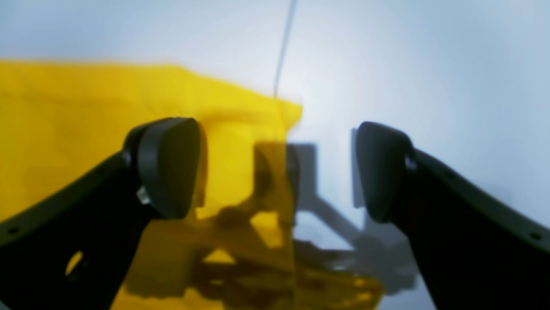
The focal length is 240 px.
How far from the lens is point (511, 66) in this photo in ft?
0.394

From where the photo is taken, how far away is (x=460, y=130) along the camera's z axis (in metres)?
0.124

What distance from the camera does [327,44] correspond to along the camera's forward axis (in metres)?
0.126

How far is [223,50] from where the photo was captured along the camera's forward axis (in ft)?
0.424

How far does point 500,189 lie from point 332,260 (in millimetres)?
97

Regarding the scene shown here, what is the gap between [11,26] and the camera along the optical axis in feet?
0.442

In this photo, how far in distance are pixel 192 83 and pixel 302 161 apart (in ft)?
0.248

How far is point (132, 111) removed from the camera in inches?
5.37

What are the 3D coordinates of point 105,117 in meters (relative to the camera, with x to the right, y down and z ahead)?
(-0.099, -0.022, 0.137)

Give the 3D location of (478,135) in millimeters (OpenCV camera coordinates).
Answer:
(108, -10, 124)

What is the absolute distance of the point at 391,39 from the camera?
12.3 cm

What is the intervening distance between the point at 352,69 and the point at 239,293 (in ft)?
0.448

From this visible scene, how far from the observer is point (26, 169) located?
142mm

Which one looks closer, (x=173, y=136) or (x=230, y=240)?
(x=173, y=136)

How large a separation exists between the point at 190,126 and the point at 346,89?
0.083 meters

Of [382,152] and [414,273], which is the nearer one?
[382,152]

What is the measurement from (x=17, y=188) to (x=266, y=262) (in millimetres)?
160

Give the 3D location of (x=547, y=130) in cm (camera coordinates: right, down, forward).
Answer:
(14.3, -1.3, 12.1)

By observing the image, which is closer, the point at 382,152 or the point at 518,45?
the point at 382,152

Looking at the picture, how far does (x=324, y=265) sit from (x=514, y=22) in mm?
162

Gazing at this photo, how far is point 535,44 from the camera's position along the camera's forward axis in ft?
0.390
